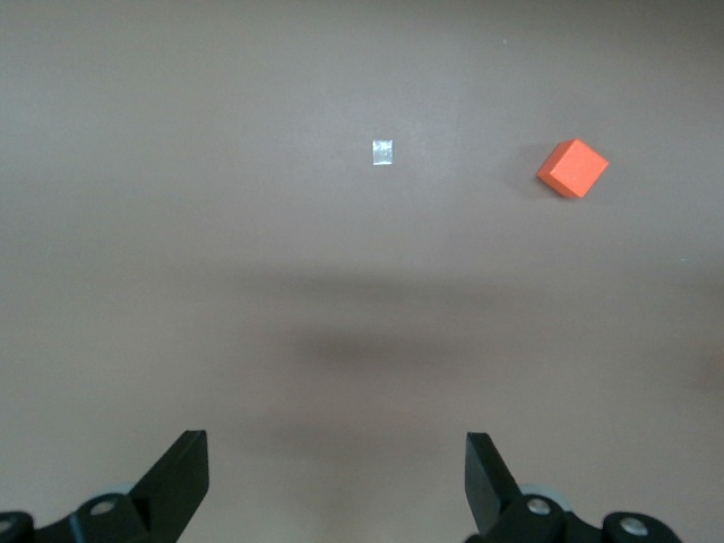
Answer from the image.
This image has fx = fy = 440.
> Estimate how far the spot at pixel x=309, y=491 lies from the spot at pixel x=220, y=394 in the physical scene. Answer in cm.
19.9 cm
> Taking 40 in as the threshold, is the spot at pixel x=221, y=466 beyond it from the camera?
nope
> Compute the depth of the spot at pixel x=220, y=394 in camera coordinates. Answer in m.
0.626 m
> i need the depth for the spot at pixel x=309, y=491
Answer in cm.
65.2 cm
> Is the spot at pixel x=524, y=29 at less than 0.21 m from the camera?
nope
